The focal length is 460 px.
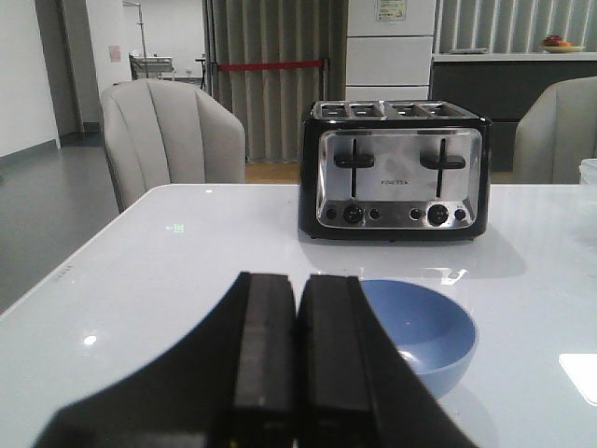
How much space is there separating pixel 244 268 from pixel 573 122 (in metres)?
1.422

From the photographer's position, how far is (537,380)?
0.382 meters

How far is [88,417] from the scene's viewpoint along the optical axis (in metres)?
0.061

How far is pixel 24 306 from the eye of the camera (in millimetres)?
503

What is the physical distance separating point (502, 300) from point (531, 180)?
124.4cm

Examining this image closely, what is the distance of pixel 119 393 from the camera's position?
0.067 metres

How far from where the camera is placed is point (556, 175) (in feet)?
5.242

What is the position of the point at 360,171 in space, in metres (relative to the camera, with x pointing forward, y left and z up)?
(0.616, -0.083, 0.043)

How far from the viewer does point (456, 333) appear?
1.253ft

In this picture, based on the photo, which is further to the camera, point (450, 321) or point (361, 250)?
point (361, 250)

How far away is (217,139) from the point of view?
62.43 inches

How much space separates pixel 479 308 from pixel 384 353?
0.448m

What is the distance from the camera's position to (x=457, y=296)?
1.676ft

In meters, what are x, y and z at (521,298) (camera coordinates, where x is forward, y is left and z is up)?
(0.506, -0.244, -0.104)

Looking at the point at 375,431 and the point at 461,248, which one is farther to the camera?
the point at 461,248

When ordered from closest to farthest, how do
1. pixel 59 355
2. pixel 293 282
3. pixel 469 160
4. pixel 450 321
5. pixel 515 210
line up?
1. pixel 450 321
2. pixel 59 355
3. pixel 293 282
4. pixel 469 160
5. pixel 515 210

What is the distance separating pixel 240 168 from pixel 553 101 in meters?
1.091

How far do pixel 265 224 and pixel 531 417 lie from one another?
0.459m

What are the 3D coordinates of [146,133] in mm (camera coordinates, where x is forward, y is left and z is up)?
(1499, 497, 229)

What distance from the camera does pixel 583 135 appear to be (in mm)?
1543

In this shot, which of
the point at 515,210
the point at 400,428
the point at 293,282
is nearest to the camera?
the point at 400,428

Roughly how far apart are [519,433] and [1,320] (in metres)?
0.490

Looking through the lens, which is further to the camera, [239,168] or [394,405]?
[239,168]
